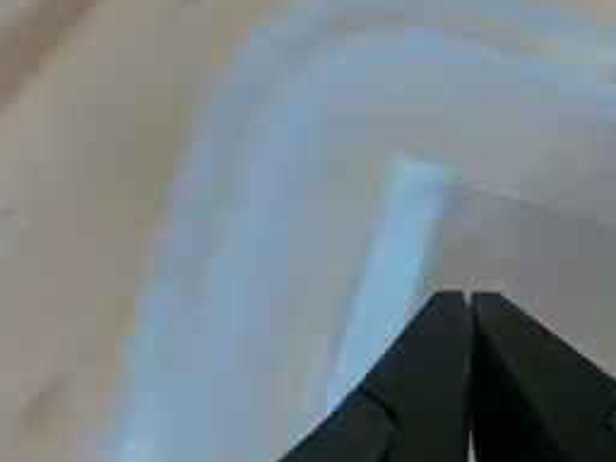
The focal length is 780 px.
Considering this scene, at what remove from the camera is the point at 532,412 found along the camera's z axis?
0.230 ft

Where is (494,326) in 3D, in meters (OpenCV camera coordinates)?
(0.022, 0.011, 0.090)

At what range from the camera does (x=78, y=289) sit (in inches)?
6.71

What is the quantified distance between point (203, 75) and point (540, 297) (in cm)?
8.7

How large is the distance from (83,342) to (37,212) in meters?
0.03

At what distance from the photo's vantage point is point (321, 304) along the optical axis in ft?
0.57

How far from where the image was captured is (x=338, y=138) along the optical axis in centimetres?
16.8

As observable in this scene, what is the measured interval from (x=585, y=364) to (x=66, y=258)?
0.12m

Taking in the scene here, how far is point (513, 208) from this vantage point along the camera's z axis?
166 mm

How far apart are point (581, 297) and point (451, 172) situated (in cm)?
4.0

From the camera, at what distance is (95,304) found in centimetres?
17.0

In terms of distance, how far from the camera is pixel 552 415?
0.223ft

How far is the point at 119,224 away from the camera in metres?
0.17

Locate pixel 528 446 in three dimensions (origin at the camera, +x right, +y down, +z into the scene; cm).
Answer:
(2.1, 2.0, 7.2)

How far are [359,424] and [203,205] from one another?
10.7cm

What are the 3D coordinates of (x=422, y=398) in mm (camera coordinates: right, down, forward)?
(11, 15, 71)

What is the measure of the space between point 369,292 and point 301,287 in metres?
0.01

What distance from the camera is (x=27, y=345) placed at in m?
0.17
